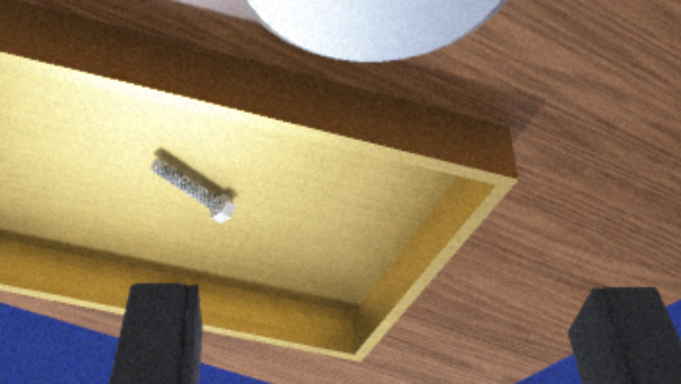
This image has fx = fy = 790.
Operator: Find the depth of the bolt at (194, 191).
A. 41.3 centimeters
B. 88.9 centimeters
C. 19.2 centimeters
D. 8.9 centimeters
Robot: A.
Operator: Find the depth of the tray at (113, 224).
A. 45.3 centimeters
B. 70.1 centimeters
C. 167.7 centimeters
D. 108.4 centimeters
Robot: A.
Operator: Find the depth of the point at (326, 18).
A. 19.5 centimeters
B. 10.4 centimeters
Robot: A.
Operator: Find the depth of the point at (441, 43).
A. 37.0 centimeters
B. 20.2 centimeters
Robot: B.
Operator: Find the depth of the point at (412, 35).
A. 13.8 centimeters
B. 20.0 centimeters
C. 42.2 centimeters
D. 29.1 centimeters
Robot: B.
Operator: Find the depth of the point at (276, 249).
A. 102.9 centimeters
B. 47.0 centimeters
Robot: B.
